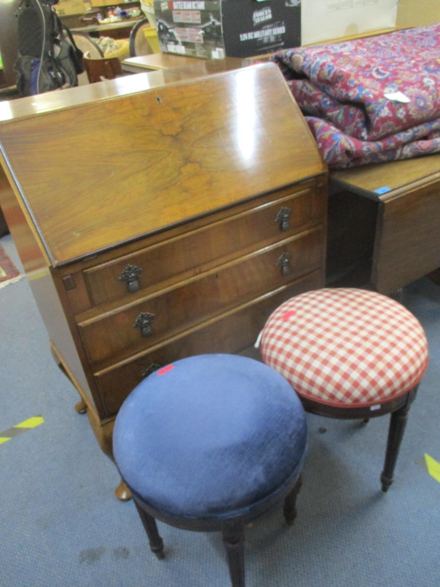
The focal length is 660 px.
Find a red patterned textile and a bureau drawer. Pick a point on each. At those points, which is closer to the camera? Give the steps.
Red patterned textile: pixel (346, 347), depth ≈ 147.6 cm
Bureau drawer: pixel (198, 299), depth ≈ 166.7 cm
Compare the depths: 147.6 < 166.7
Closer: red patterned textile
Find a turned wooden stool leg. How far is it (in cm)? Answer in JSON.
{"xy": [394, 442], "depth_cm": 158.0}
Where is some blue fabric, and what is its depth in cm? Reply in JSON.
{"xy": [210, 435], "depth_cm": 129.6}
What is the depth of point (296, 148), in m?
1.72
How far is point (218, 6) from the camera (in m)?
1.88
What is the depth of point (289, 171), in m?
1.69
